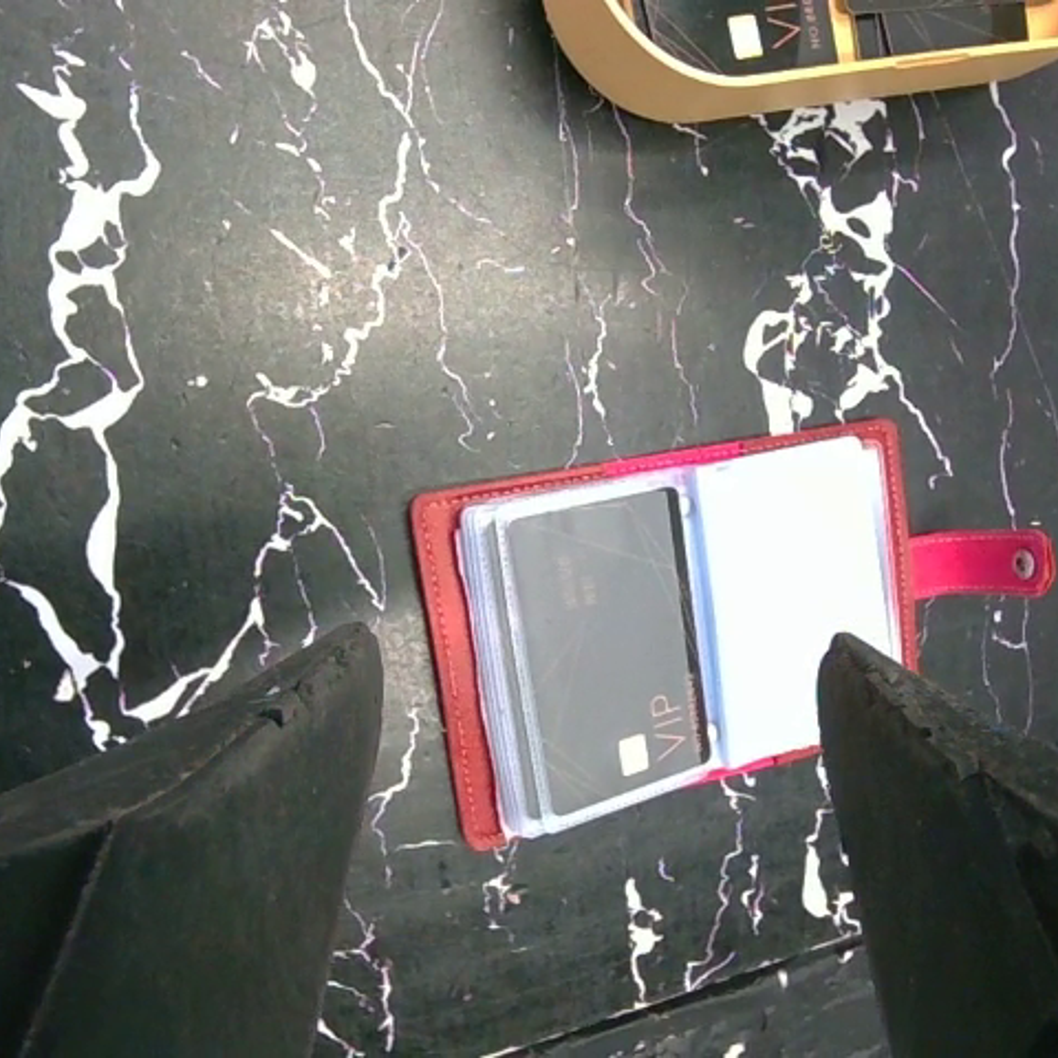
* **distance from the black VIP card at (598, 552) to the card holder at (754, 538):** 5 cm
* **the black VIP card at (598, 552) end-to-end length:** 8 cm
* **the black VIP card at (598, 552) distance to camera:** 27 cm
